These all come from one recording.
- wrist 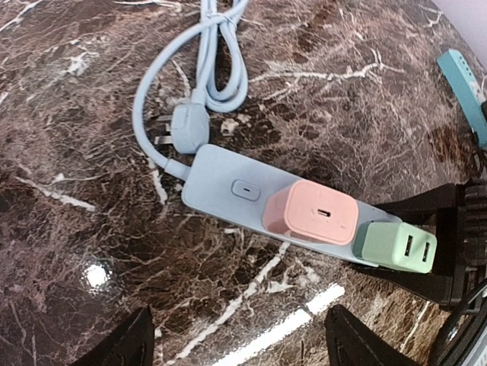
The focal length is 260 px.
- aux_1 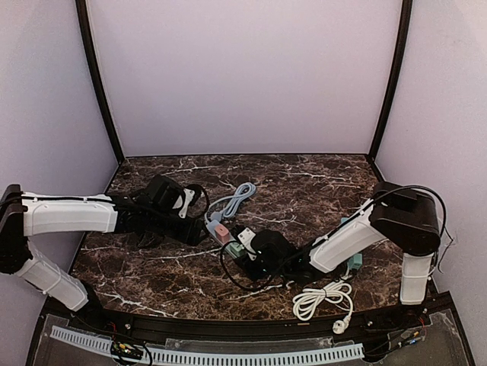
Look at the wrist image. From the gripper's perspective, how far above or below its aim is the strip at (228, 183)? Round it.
Up: 2 cm
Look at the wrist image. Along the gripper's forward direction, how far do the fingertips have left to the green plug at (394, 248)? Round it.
Roughly 4 cm
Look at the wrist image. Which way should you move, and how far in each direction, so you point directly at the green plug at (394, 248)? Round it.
Right: 9 cm, then up: 0 cm
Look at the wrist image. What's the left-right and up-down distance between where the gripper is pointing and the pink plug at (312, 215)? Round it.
Right: 3 cm, then up: 2 cm
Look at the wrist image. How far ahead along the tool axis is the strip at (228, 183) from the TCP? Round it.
Roughly 9 cm
